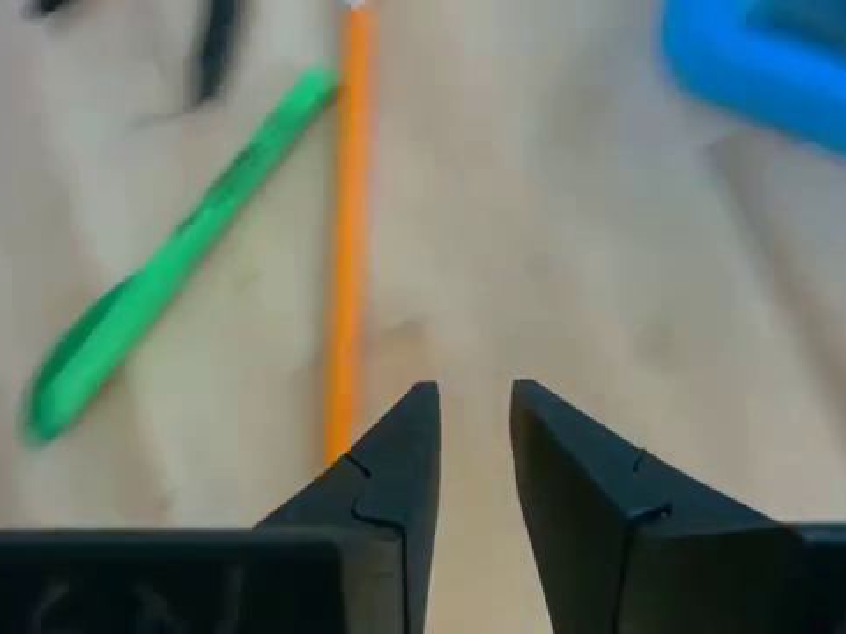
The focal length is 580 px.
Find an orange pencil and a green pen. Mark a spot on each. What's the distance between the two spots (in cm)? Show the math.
Orange pencil: pixel (351, 231), depth ≈ 16.6 cm
Green pen: pixel (101, 340), depth ≈ 16.3 cm
Gap across the image ≈ 7.8 cm
Depth gap = 16.6 - 16.3 = 0.3 cm
Straight-line distance = √(gap across the image² + depth gap²) = √(7.8² + 0.3²) = 7.8 cm
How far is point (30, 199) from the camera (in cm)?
18.0
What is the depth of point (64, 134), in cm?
18.1
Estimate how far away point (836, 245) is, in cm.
15.1
